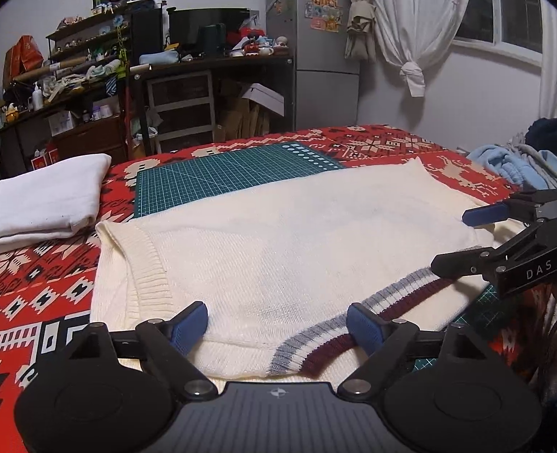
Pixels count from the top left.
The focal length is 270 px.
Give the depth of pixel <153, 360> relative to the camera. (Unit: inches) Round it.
3
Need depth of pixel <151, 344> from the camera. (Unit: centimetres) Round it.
8
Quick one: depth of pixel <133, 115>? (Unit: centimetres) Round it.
136
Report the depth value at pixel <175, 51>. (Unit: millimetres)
1229
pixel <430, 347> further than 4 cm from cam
yep
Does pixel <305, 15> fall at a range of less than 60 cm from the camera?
nope
